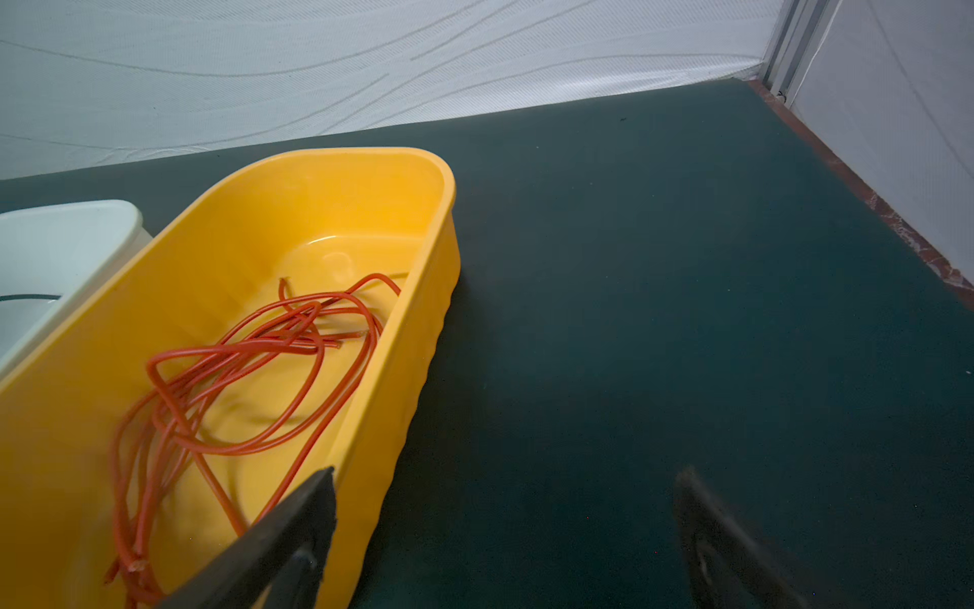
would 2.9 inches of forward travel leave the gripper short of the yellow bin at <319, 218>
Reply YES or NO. YES
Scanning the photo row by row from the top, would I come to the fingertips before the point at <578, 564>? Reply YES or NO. YES
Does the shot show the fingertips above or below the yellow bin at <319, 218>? below
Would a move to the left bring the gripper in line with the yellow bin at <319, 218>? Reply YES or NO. YES
